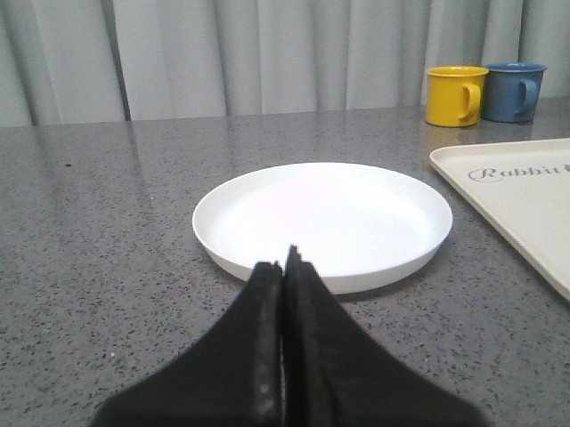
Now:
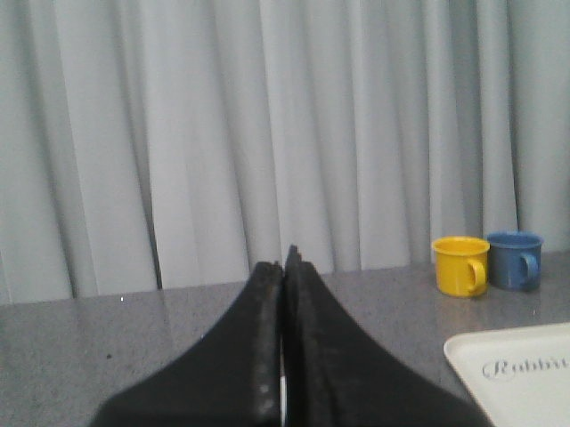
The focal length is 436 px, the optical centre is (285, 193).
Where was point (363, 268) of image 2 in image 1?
[349, 107]
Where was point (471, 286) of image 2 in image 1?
[463, 114]
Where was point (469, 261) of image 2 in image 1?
[465, 85]
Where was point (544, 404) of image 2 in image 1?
[534, 196]
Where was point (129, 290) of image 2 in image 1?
[94, 119]
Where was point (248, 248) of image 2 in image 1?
[225, 83]
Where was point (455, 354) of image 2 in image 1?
[441, 162]
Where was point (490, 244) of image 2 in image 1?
[489, 69]
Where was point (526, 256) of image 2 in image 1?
[527, 82]
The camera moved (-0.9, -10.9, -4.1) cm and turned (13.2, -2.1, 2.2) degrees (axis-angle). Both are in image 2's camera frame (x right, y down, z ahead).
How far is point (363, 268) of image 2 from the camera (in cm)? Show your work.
In image 1: (349, 107)
Lens distortion: small
Corrected for the turn = (349, 107) rotated by (-13.2, 2.1, -2.2) degrees = (363, 206)
Disparity in y = 206 - 268 = -62 px
Pixels from centre = 206 - 193 = 13 px
Depth = (focal length · move down - pixels from centre · move ahead) / disparity = (436 · (-10.9) - 13 · (-4.1)) / (-62) = (-4752.4 - (-53.3)) / (-62) = -4699.1 / (-62) = 75.8 cm
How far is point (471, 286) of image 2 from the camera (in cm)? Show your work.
In image 1: (463, 114)
Lens distortion: small
Corrected for the turn = (463, 114) rotated by (-13.2, 2.1, -2.2) degrees = (478, 208)
Disparity in y = 208 - 286 = -78 px
Pixels from centre = 208 - 193 = 15 px
Depth = (focal length · move down - pixels from centre · move ahead) / disparity = (436 · (-10.9) - 15 · (-4.1)) / (-78) = (-4752.4 - (-61.5)) / (-78) = -4690.9 / (-78) = 60.1 cm
